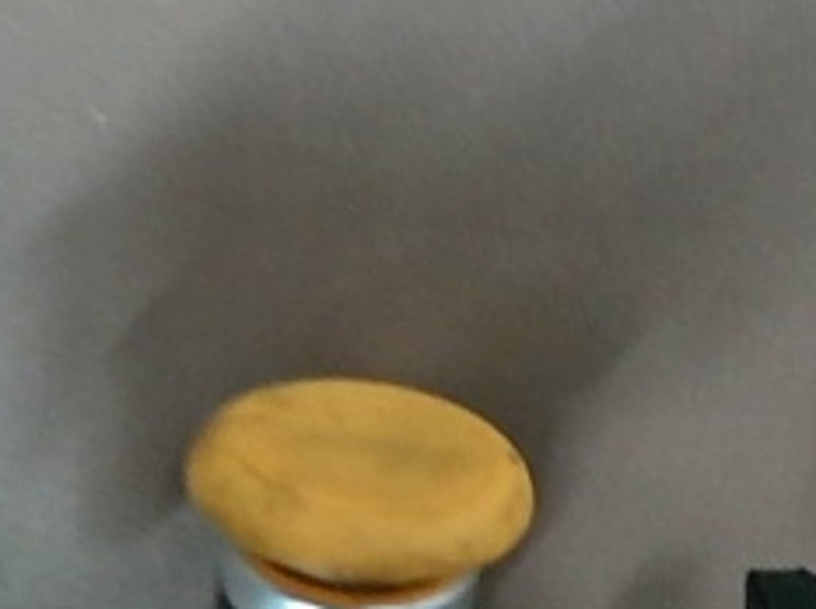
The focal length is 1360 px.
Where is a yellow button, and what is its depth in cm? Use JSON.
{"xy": [351, 484], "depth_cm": 14.5}
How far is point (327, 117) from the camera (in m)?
0.165
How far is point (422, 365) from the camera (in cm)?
17.0
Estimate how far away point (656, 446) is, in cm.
17.1
